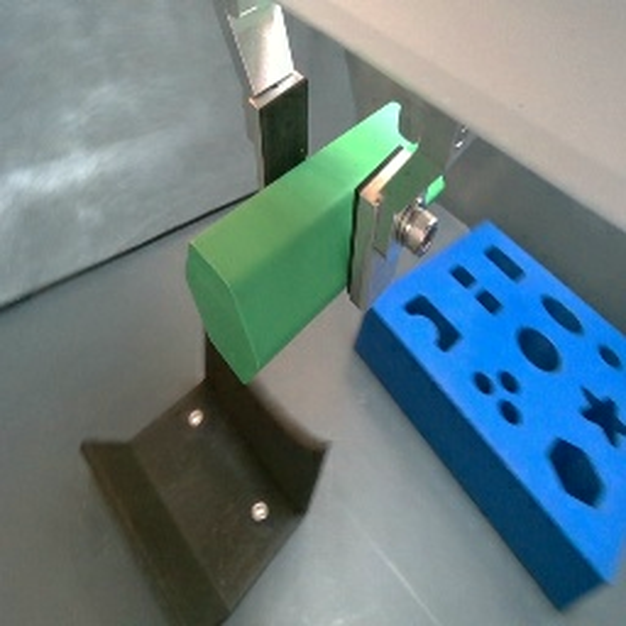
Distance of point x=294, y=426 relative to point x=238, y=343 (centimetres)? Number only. 13.3
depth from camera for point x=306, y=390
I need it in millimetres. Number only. 349
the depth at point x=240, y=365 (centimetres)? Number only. 14.2
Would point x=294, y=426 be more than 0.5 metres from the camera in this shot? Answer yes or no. No
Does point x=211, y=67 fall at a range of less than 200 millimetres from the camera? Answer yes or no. No
